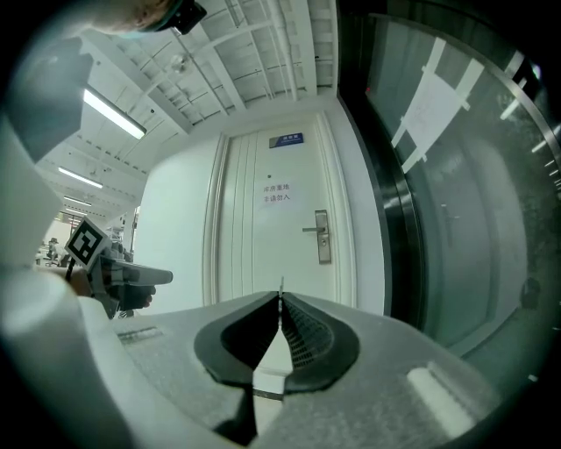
depth of the surface at [342, 288]
(Unit: metres)

about 0.661 m

Where along the depth axis is the surface at [220, 188], counting from the camera? (Unit: metres)

about 1.049 m

Tell me the distance from the viewpoint to the surface at [164, 221]. (Unit: metres)

about 1.139 m

In this picture, how far from the camera is the surface at [342, 254]? (Unit: metres)

about 0.700 m

Is the gap between the camera and the surface at [275, 238] smaller than 0.5 m?

no

Let me check the distance from the surface at [275, 238] to the surface at [342, 254]. (Unit: metres)

about 0.424 m

